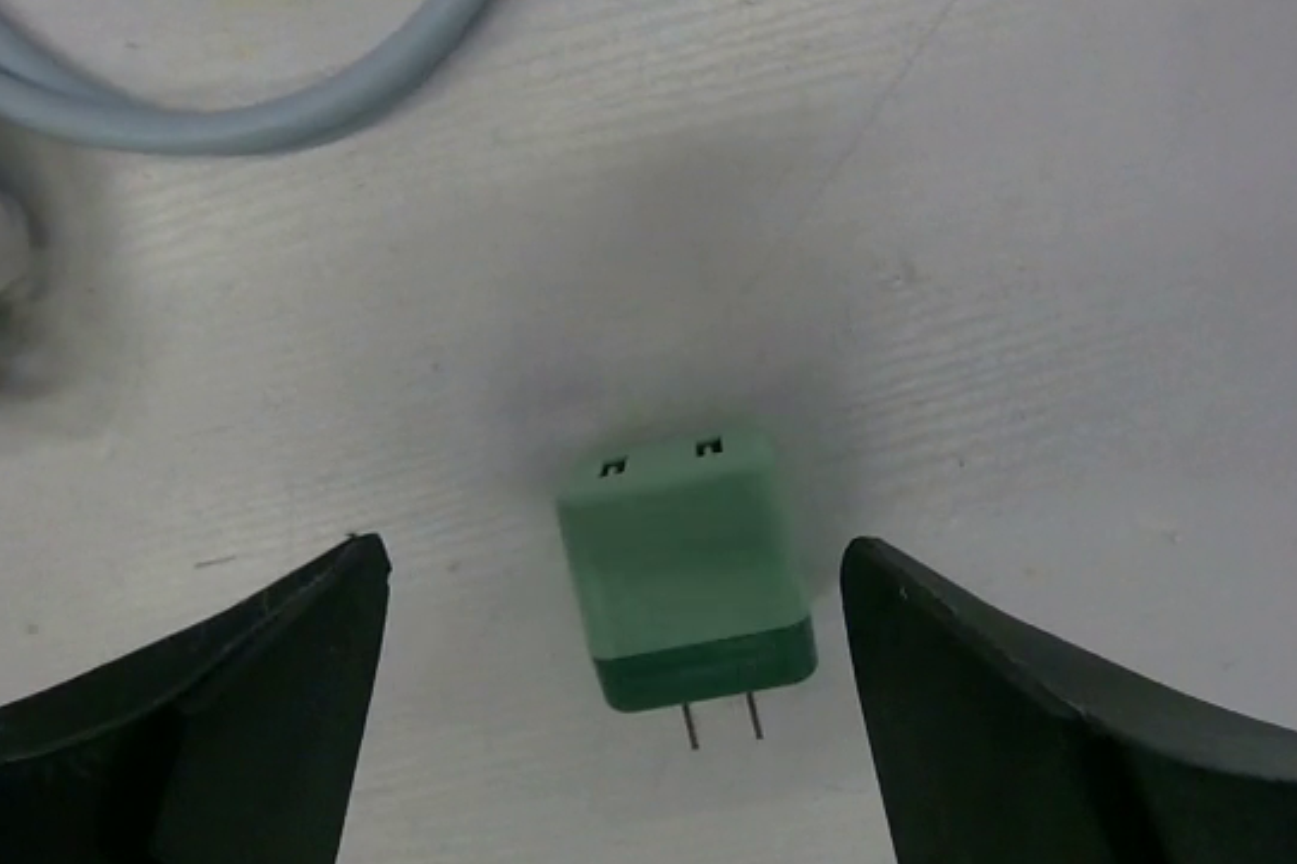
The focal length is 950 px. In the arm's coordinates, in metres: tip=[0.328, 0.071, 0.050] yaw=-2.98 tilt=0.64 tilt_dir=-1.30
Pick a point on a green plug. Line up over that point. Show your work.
Green plug: at (676, 530)
Where the gripper would land: (622, 528)
Error right in the picture: about 0.009 m
Error up in the picture: about 0.000 m
Picture right, in the arm's axes = (cos(yaw), sin(yaw)) = (cos(-2.98), sin(-2.98)) = (-0.987, -0.161)
Picture up, in the arm's axes = (-sin(yaw), cos(yaw)) = (0.161, -0.987)
Move = error right * picture right + error up * picture up = 0.009 * (-0.987, -0.161) + 0.000 * (0.161, -0.987) = (-0.009, -0.001) m
Goal = tip + move = (0.328, 0.071) + (-0.009, -0.001) = (0.319, 0.070) m
Length of the move = sqrt((-0.009)^2 + (-0.001)^2) = 0.009 m
Lined up before moving (within 0.02 m)? 0.009 < 0.02, so yes
